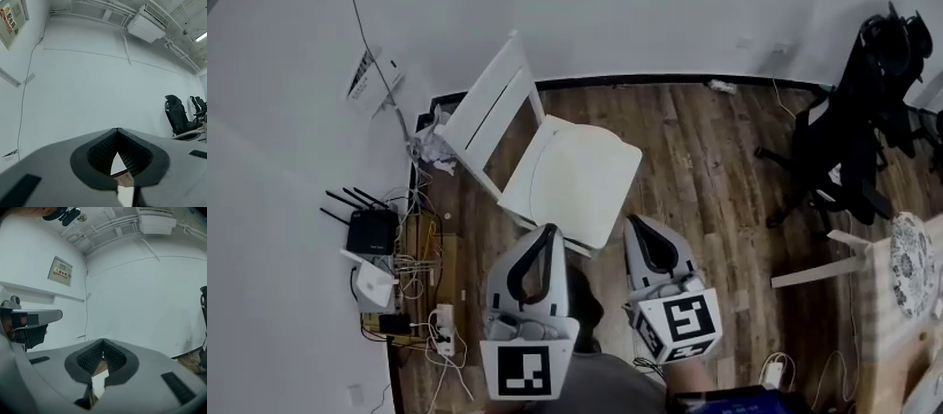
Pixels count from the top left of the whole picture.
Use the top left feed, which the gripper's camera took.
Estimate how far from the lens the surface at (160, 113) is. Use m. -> 1.515 metres.
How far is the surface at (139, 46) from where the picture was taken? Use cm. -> 165.5 centimetres.
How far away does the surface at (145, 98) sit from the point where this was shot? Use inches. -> 56.7 inches.
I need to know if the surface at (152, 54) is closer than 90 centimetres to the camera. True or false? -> False.
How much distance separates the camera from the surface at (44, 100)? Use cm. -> 94.7 centimetres.
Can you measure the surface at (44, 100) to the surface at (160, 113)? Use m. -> 2.052 metres.
